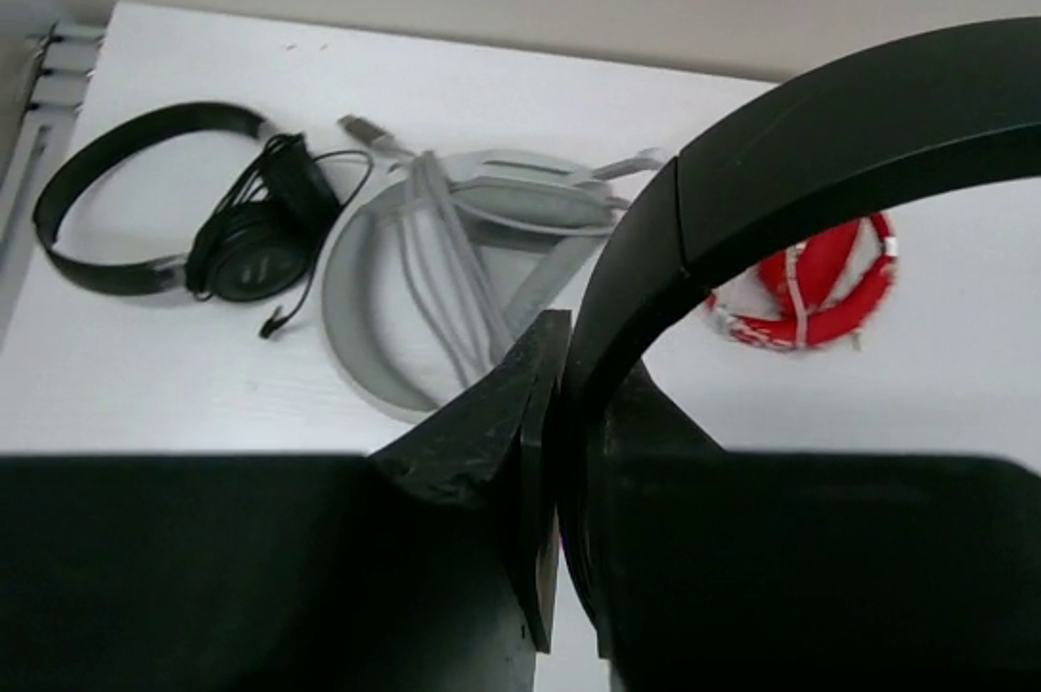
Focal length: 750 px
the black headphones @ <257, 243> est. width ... 183 millimeters
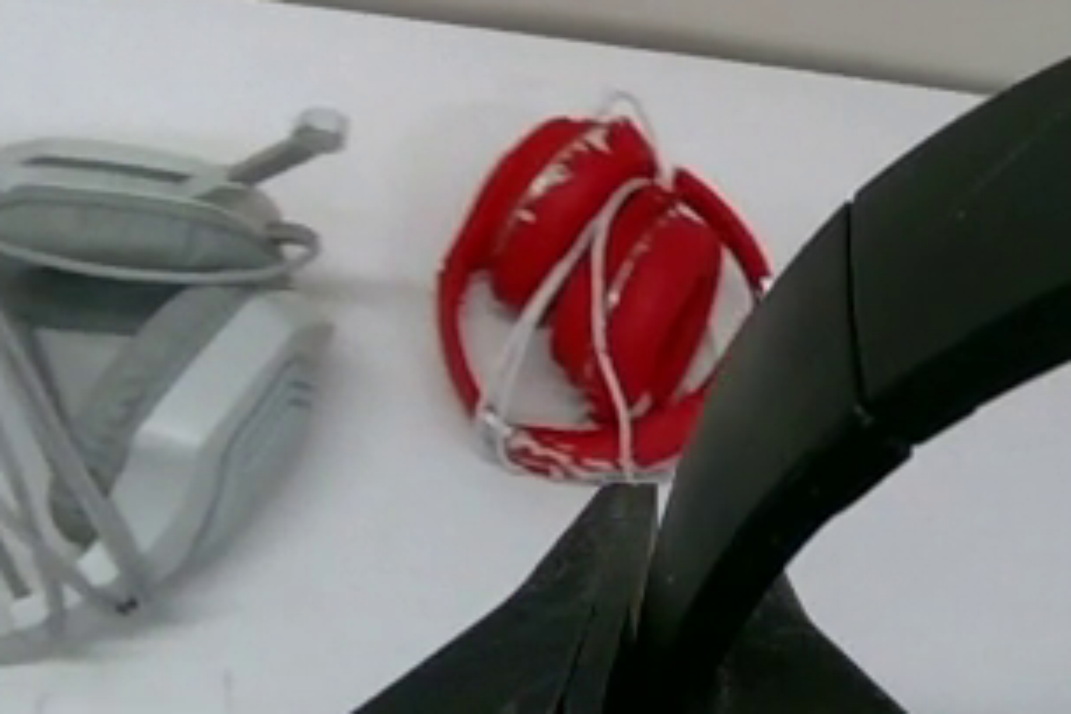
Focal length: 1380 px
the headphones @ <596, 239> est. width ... 113 millimeters
